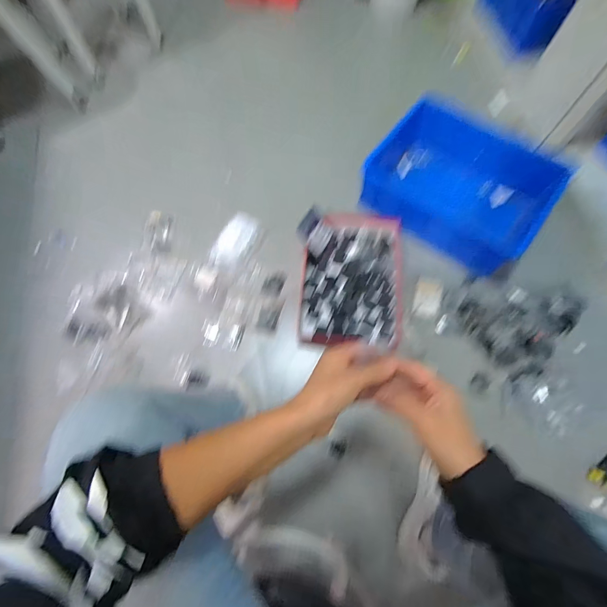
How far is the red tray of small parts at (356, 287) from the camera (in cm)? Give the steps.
Edge pixels: (350, 213), (350, 340)
True size ~ 31.8 cm
Apparent size = 340 - 213 = 127 px
Focal length ~ 310 px
Distance = focal length * true size / apparent size = 310 * 31.8 / 127 = 77.6 cm
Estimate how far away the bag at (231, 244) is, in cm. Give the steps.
Edge pixels: (249, 214), (219, 268)
True size ~ 16.5 cm
Apparent size = sqrt((249 - 219)**2 + (268 - 214)**2) = 62 px
Distance = focal length * true size / apparent size = 310 * 16.5 / 62 = 82.5 cm
